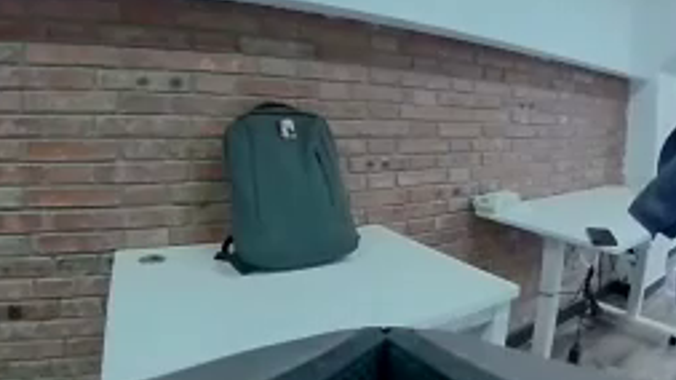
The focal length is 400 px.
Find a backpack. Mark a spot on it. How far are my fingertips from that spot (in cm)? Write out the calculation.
Where the fingertips would meet: at (403, 322), depth ≈ 11.0 cm
Backpack: at (292, 220), depth ≈ 89.2 cm
Forward = object depth − fingertip depth = 89.2 − 11.0 = 78.2 cm
Right of the fingertips ≈ -19.7 cm
Down from the fingertips ≈ 13.7 cm
Distance = √(forward² + right² + down²) = √(78.2² + (-19.7)² + 13.7²) = 81.8 cm
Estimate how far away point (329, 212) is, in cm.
94.6
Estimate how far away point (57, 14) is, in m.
0.811
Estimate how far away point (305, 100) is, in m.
1.178
